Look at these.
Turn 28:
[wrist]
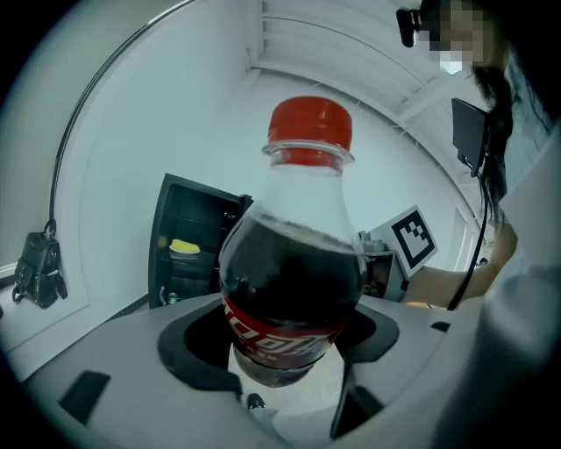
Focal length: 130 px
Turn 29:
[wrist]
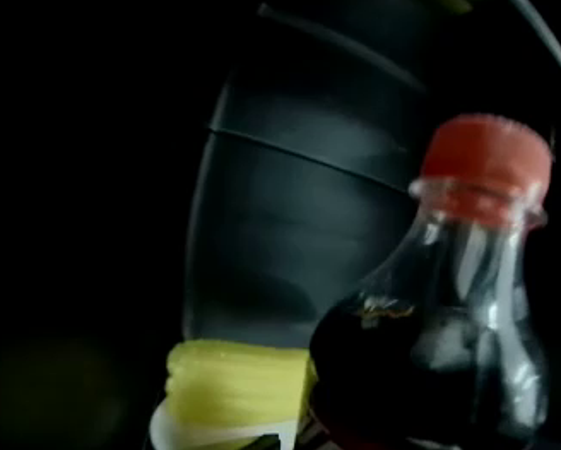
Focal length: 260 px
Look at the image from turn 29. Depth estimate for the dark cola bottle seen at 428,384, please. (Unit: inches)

1.3 inches

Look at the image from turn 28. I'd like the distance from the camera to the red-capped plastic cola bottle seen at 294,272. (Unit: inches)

2.3 inches

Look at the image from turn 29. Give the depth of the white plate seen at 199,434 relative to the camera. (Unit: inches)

4.7 inches

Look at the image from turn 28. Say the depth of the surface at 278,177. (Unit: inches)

2.7 inches

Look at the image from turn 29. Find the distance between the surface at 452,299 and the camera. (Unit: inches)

1.5 inches

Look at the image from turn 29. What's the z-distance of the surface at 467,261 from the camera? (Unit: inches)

1.5 inches

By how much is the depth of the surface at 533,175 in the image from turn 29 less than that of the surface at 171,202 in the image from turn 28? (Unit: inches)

18.3 inches

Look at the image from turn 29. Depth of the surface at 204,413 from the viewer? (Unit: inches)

4.9 inches

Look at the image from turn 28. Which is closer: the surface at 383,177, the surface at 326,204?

the surface at 326,204

